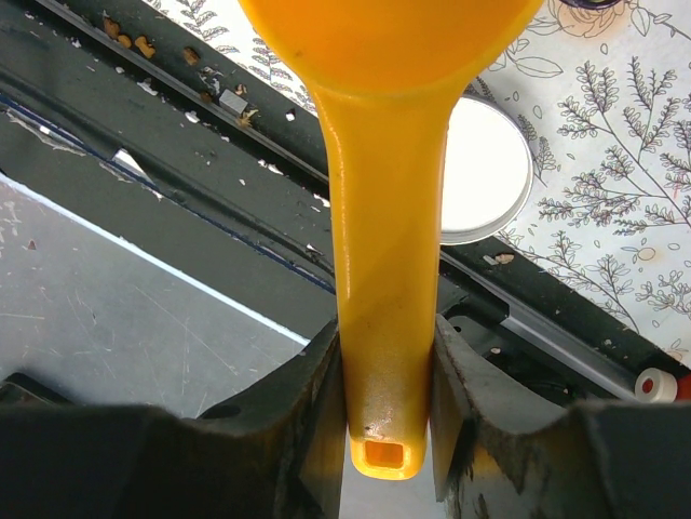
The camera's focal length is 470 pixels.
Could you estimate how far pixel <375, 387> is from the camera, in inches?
4.4in
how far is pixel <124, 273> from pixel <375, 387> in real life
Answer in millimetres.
300mm
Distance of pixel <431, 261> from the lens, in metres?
0.095m
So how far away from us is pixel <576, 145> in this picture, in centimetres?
21.8cm
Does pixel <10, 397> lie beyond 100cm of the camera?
No
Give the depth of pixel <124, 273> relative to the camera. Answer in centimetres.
35.9cm
